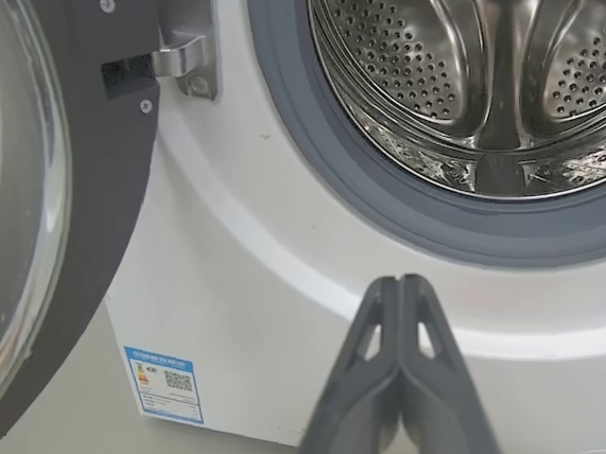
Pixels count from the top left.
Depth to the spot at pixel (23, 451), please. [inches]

24.1 inches

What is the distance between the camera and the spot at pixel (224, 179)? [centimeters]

41.6 centimeters

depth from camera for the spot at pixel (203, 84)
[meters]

0.374 meters

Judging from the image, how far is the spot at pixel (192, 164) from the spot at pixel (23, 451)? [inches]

16.4 inches

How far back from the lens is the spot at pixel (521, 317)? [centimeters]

40.6 centimeters

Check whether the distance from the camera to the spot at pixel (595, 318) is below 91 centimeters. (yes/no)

yes

